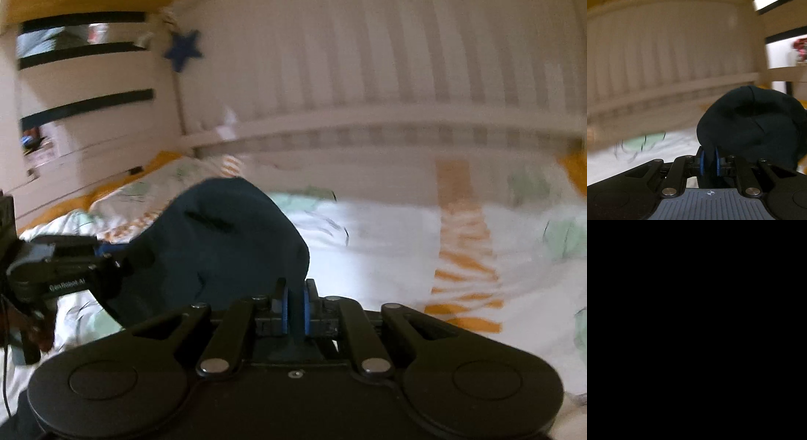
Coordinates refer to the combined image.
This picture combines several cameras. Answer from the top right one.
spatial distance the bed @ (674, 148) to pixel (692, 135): 11.1 centimetres
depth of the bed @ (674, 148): 48.1 centimetres
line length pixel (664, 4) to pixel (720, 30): 50.2 centimetres
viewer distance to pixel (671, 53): 92.9 centimetres
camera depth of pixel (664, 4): 84.4 centimetres
